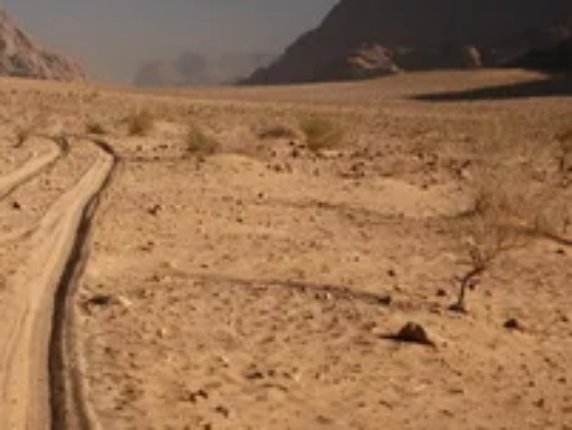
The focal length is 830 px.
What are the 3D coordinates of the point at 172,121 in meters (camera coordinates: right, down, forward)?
(-3.93, -3.22, 28.36)

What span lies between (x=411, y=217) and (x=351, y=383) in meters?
7.17

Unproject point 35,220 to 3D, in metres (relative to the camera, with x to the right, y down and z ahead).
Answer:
(-3.21, 0.08, 10.33)

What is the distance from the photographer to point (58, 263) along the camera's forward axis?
8585mm

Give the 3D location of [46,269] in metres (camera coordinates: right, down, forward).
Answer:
(-2.46, 0.57, 8.32)

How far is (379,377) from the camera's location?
642 centimetres

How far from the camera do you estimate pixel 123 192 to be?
508 inches

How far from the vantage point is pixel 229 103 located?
40474mm

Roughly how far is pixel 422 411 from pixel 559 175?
13931 mm

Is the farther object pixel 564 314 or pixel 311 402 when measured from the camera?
pixel 564 314

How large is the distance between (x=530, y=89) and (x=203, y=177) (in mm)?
41766

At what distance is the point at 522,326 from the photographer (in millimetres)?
8036

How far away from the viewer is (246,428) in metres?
5.23

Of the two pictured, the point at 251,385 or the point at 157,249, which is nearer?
the point at 251,385

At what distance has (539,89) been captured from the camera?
5289 centimetres

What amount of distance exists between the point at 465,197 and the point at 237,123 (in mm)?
15074

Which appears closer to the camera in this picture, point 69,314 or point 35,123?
point 69,314

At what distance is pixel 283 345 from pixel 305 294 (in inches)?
61.4

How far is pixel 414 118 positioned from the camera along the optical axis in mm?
35283

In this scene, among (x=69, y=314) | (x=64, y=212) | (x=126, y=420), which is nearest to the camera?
(x=126, y=420)

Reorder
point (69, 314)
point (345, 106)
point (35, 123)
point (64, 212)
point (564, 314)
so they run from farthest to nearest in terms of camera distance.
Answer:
point (345, 106), point (35, 123), point (64, 212), point (564, 314), point (69, 314)

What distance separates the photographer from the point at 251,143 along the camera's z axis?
21.2 m

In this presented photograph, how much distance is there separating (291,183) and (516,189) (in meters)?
4.30
